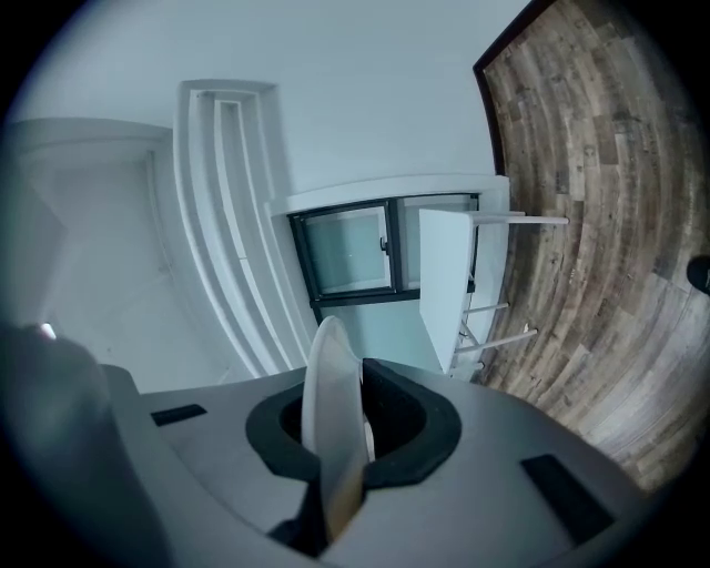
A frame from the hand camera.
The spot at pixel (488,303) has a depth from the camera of 1310 mm.
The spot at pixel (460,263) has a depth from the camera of 574 mm.
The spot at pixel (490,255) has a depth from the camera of 1206 mm.
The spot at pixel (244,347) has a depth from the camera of 997 mm.
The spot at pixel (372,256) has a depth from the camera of 1539 mm.
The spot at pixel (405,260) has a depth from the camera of 1523 mm.
